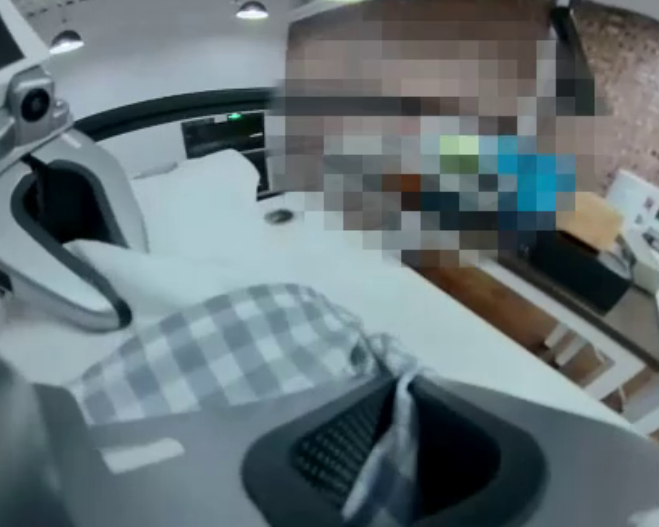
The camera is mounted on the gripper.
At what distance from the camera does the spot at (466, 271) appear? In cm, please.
150 cm

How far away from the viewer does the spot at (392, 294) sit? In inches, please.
13 in

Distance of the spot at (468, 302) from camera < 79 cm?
no

